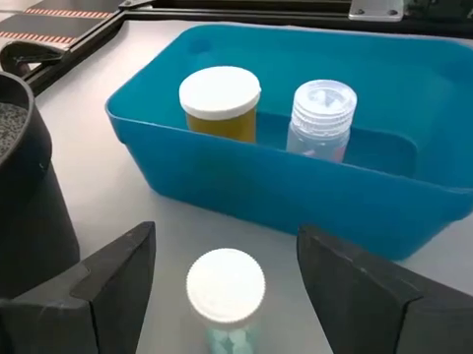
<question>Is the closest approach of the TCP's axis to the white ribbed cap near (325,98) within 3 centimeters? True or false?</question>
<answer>False</answer>
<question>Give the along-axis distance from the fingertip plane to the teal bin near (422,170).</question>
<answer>About 92 millimeters</answer>
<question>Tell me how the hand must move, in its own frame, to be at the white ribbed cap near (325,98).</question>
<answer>57 millimeters to the right, 38 millimeters up, 76 millimeters forward</answer>
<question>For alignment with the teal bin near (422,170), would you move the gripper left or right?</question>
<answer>Right</answer>
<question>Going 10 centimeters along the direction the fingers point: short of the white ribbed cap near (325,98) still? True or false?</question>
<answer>False</answer>
